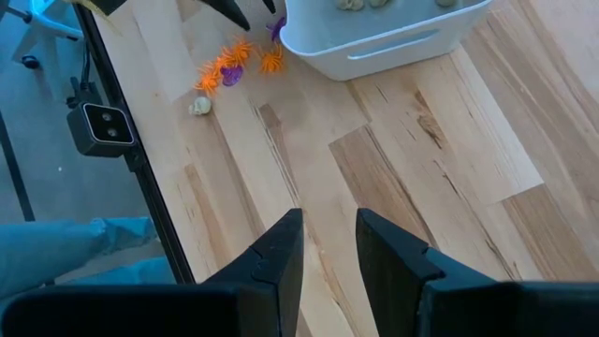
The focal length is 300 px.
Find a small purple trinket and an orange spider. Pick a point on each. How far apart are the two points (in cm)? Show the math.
Small purple trinket: pixel (231, 73), depth ≈ 29.8 cm
Orange spider: pixel (207, 84), depth ≈ 30.3 cm
Offset in the image plane ≈ 2.7 cm
Depth offset = 30.3 - 29.8 = 0.5 cm
Straight-line distance = √(offset in the image plane² + depth offset²) = √(2.7² + 0.5²) = 2.7 cm
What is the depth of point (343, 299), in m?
0.263
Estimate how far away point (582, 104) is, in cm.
21.6
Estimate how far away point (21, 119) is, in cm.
164.0
